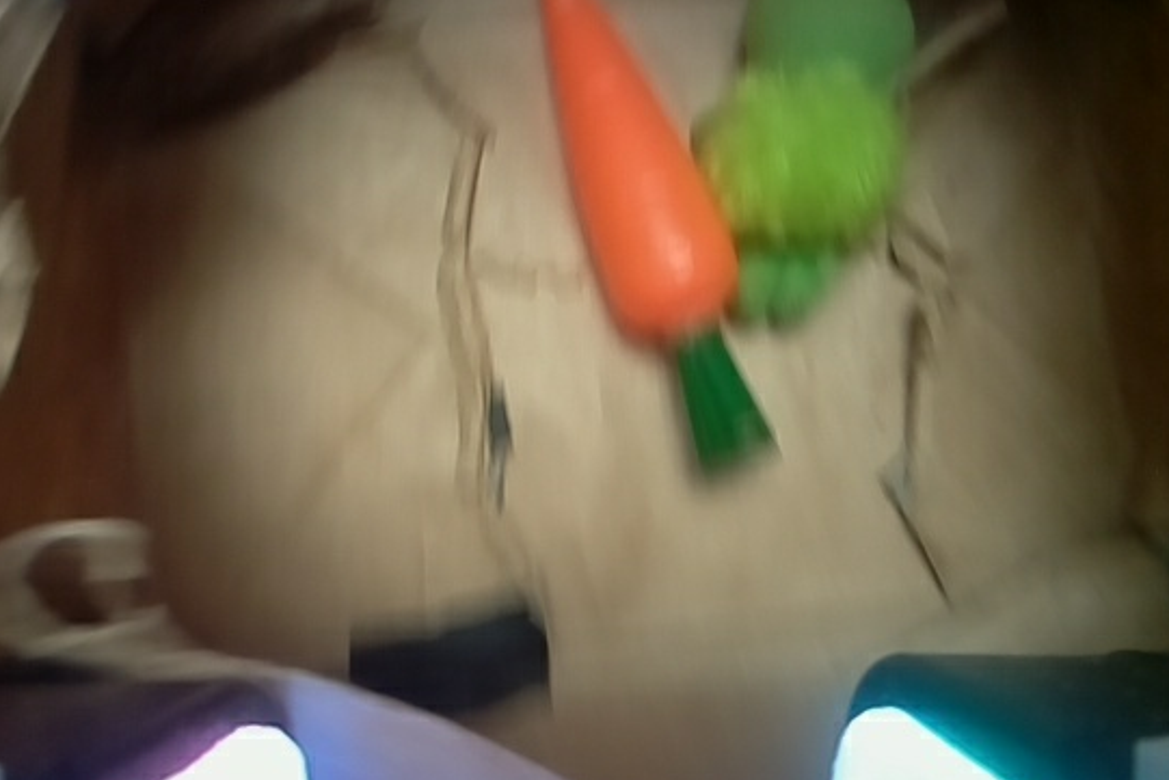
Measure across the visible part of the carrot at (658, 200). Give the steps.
Actual size: about 2.8 cm
Endpoints: (585, 228), (704, 184)
Size in the image = sqrt((704 - 585)^2 + (228 - 184)^2) = 127 px
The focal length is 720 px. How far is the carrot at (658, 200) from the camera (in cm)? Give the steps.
Distance from the camera = focal length * actual size / size in the image = 720 * 2.8 / 127 = 15.9 cm
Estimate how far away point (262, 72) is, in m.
0.172
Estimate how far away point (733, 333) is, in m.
0.173
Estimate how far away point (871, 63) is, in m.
0.144
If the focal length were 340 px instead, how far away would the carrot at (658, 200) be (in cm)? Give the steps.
Distance from the camera = focal length * actual size / size in the image = 340 * 2.8 / 127 = 7.5 cm
